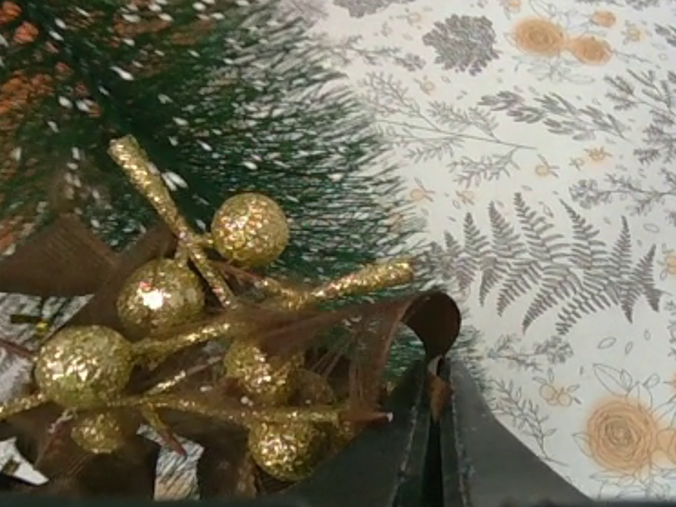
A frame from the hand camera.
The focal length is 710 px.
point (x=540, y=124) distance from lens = 49.8 cm.
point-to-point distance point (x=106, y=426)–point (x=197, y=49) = 6.8 cm.
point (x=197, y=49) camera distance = 13.6 cm.
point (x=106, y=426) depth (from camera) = 11.9 cm.
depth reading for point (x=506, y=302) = 43.0 cm.
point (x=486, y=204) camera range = 46.8 cm.
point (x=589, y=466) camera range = 37.5 cm.
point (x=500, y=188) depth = 47.4 cm.
